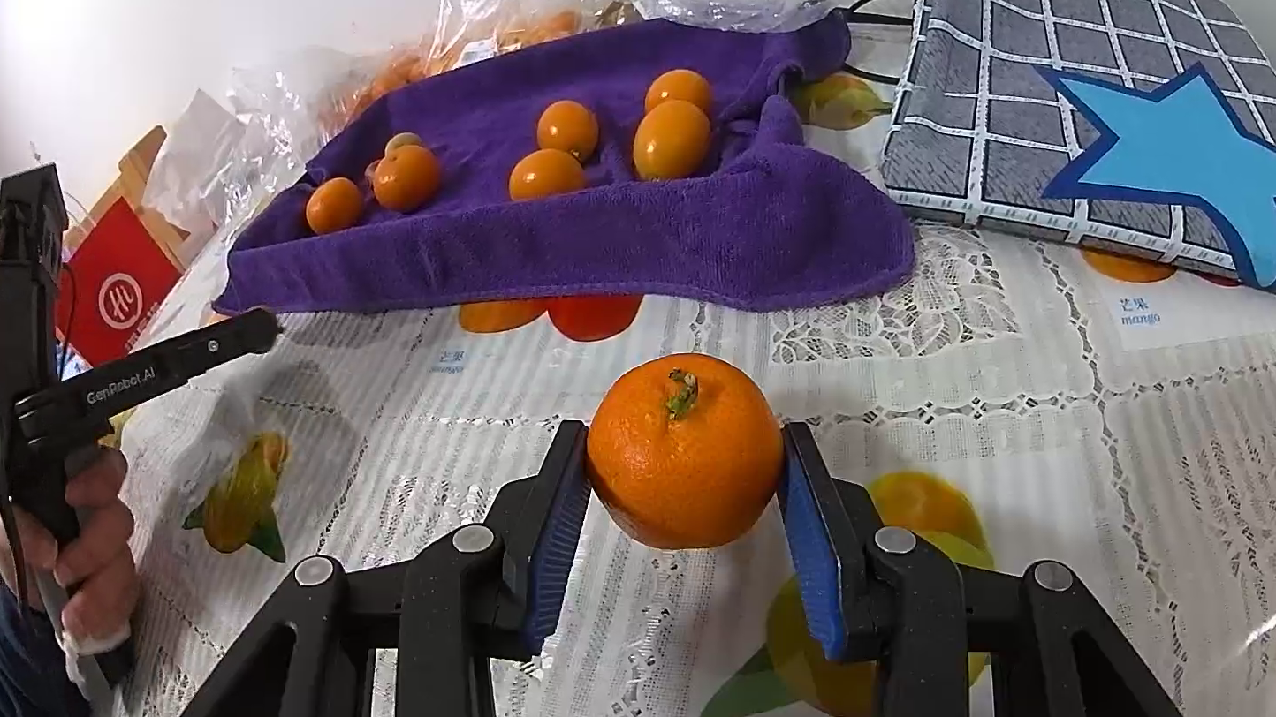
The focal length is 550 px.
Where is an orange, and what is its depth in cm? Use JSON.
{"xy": [685, 435], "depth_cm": 10.2}
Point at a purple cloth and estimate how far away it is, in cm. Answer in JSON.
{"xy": [778, 224], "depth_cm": 16.5}
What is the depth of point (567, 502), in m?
0.092
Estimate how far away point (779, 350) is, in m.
0.165
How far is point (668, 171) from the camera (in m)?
0.223
